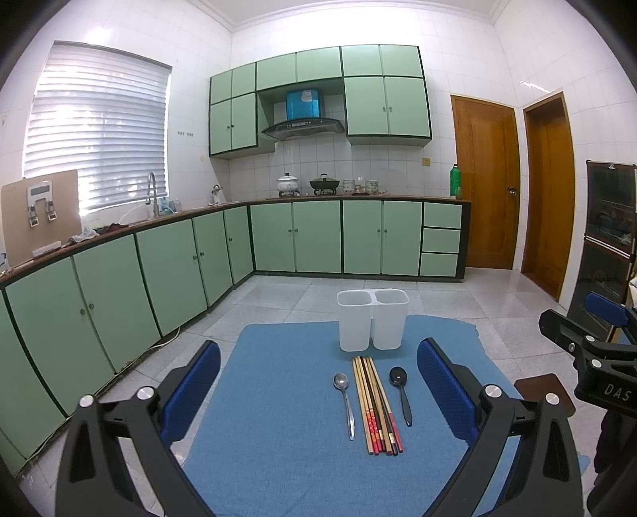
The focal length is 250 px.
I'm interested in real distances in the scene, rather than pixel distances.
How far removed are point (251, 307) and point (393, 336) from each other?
1.539 m

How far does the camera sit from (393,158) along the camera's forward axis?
7.746 feet

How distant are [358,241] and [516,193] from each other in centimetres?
211.1

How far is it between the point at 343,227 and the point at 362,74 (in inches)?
61.07

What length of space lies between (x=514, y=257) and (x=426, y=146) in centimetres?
174.5

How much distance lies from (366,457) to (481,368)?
0.322 m

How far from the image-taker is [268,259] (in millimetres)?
2501

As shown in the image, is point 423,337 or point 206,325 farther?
point 206,325

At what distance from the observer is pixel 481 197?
224.2 cm

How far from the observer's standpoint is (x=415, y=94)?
1.696 m

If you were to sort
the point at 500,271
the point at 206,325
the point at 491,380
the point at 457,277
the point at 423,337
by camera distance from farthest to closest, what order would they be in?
the point at 500,271, the point at 457,277, the point at 206,325, the point at 423,337, the point at 491,380

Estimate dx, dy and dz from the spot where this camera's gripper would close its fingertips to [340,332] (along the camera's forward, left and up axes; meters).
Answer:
(0.390, -0.049, -0.101)

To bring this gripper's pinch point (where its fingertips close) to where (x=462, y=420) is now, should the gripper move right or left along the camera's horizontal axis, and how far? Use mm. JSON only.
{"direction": "right", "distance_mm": 52}

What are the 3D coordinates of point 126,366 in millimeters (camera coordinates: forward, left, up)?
(1010, 1115, -558)

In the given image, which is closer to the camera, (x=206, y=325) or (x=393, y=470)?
(x=393, y=470)

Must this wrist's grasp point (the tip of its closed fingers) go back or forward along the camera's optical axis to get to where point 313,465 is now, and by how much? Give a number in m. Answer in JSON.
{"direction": "forward", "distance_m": 0.135}

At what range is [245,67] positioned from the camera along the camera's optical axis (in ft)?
6.284

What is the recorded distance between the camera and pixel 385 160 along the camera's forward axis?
2.387m

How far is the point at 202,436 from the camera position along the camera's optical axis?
299 mm

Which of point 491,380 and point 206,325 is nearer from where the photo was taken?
point 491,380

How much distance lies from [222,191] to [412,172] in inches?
85.85

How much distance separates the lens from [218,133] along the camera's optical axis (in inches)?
88.90

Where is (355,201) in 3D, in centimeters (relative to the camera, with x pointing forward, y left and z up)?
(210.0, -32.8, 61.6)

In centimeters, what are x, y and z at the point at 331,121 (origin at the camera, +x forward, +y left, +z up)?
(198.1, -12.5, 138.8)

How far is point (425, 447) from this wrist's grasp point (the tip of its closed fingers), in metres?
0.318

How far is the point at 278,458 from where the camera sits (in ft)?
0.906

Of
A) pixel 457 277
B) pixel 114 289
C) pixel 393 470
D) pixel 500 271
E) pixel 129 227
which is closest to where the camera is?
pixel 393 470
